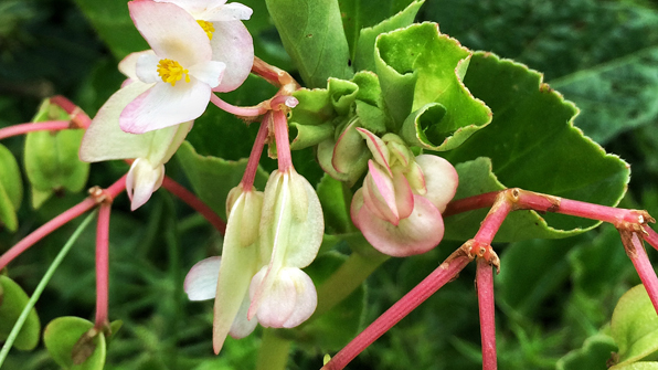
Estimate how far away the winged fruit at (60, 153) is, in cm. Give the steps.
Edge pixels: (46, 98), (61, 189)
Actual size ≈ 2.1 cm
Size in pixels = √((61 - 46)² + (189 - 98)²) = 92 px
Focal length ≈ 910 px
Distance from the camera = focal length · actual size / size in pixels = 910 · 2.1 / 92 = 20.8 cm
